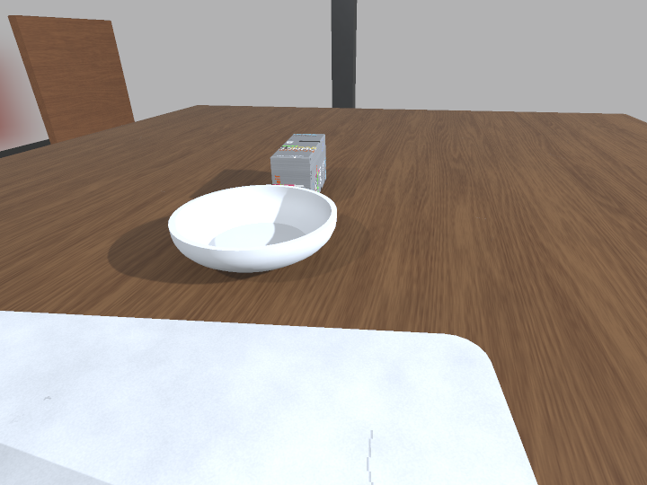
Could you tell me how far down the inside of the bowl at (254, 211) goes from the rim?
About 0.023 metres
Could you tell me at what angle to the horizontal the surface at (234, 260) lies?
About 80 degrees
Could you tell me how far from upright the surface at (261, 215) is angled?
About 56 degrees
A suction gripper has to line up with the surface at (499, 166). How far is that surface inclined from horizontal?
About 0 degrees
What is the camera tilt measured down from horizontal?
About 27 degrees
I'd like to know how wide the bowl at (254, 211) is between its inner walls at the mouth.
About 0.098 metres
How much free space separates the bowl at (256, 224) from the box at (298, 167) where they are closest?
About 0.018 metres
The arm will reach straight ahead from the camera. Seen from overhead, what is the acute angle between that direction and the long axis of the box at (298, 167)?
About 9 degrees
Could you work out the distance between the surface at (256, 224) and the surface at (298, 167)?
About 0.057 metres
